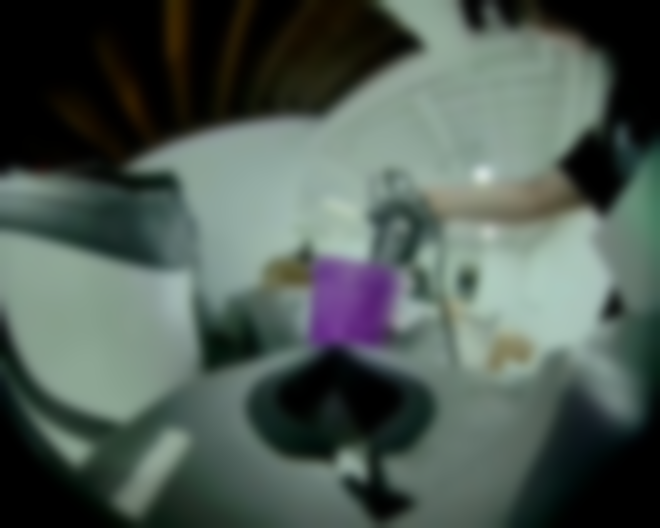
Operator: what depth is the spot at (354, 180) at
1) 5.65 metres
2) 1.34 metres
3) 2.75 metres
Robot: 3
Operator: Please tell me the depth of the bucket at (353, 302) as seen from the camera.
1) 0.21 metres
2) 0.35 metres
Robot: 1
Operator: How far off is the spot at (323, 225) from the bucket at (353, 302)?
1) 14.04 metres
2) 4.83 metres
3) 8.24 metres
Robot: 2
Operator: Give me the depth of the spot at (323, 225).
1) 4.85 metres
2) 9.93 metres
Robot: 1
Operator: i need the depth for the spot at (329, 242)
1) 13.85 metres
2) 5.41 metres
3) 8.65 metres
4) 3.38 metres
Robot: 2
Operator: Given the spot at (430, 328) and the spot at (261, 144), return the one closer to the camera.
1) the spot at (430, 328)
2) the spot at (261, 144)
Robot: 1
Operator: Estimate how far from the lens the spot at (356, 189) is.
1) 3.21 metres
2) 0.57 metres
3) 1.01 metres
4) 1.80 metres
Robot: 1
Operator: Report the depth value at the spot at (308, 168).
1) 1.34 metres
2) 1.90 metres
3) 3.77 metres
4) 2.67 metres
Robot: 4
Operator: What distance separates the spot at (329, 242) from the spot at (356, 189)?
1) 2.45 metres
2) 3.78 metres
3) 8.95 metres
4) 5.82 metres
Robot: 1
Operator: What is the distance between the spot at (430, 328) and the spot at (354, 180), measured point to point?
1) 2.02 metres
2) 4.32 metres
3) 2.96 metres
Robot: 3
